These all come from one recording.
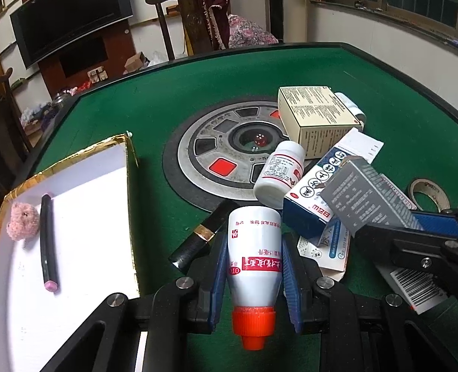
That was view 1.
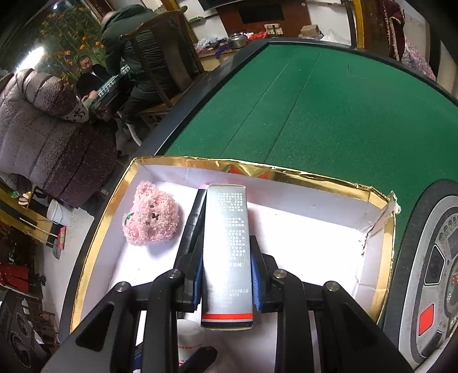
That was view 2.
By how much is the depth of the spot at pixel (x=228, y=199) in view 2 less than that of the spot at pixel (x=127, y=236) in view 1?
7.6 centimeters
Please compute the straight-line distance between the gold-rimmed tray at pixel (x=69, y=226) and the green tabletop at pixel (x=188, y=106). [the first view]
24.8 centimeters
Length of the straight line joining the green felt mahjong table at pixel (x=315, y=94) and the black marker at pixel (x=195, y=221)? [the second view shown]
20.6 centimeters
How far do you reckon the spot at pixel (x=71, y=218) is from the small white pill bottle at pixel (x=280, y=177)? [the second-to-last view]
22.8 centimeters
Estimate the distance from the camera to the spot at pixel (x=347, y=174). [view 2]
12.4 centimeters
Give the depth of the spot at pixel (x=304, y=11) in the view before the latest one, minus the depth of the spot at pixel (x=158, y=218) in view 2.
126.9 centimeters
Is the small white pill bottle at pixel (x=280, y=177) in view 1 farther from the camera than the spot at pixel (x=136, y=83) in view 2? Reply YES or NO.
NO
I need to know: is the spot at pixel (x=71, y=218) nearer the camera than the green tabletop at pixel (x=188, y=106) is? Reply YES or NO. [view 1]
YES
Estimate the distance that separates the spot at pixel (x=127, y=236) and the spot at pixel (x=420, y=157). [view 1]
34.1 centimeters
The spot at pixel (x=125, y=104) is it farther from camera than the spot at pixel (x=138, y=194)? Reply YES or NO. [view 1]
YES
